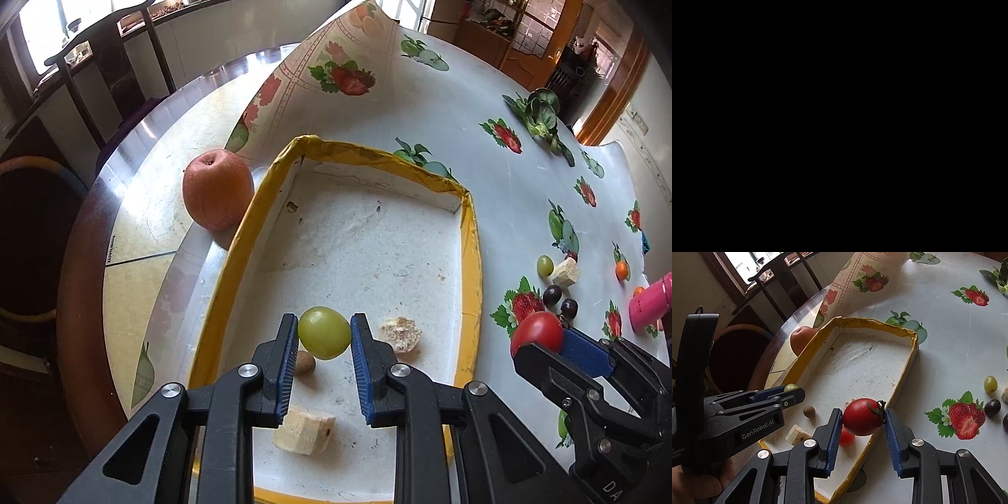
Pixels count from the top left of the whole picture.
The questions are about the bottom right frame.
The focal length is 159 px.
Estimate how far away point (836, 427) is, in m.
0.099
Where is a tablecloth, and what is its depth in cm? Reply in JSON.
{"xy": [948, 318], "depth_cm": 26.7}
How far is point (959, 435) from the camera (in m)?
0.178
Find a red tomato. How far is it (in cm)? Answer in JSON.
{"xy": [862, 417], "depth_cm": 11.1}
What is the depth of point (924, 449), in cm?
7.2
